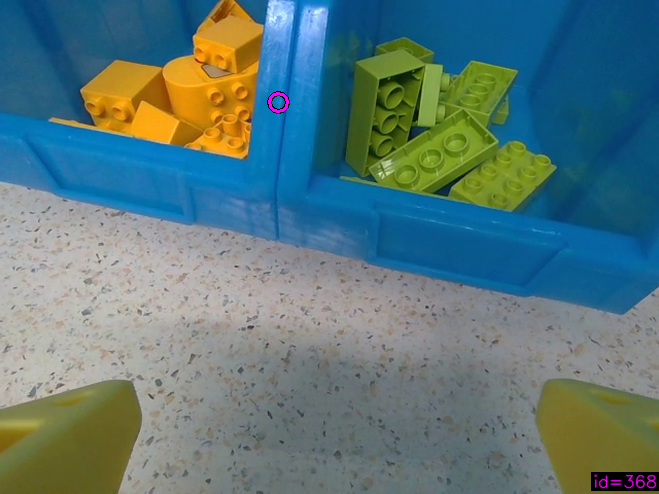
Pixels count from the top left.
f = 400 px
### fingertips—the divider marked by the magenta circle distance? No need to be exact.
107mm

